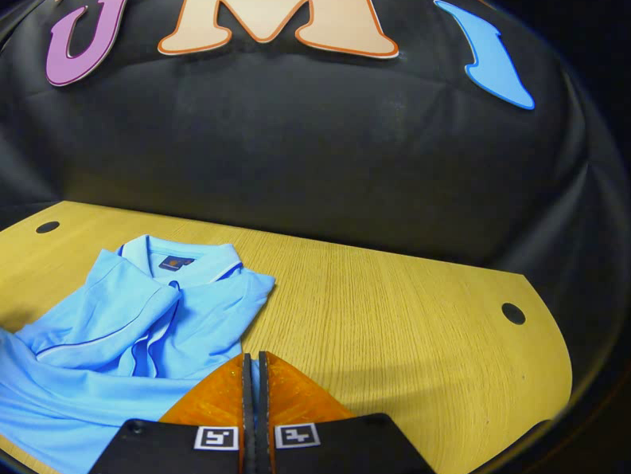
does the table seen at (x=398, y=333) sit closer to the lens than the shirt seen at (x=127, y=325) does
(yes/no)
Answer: No
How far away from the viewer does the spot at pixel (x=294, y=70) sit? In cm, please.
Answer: 28.3 centimetres
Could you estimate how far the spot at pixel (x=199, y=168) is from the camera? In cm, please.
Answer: 35.4 centimetres
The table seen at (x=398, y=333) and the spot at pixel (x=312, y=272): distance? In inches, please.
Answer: 5.5 inches
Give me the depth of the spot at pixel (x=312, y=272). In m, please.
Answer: 0.327 metres
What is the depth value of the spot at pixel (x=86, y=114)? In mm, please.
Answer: 267 millimetres
